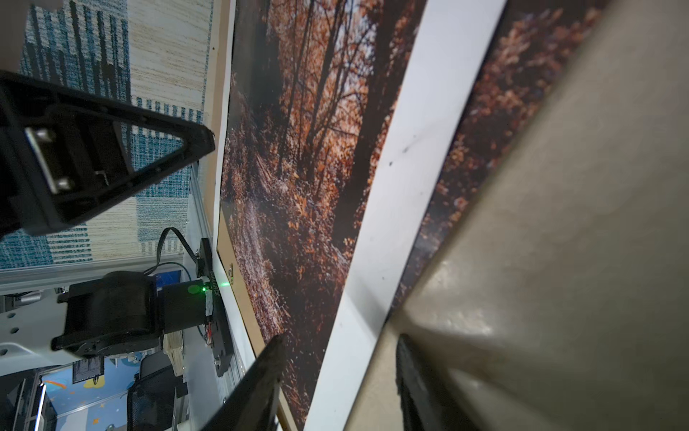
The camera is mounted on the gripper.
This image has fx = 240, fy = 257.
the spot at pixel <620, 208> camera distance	5 centimetres
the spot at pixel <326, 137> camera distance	14 centimetres
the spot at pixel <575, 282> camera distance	6 centimetres
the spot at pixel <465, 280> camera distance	8 centimetres
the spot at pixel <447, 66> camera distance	8 centimetres
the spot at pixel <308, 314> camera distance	16 centimetres
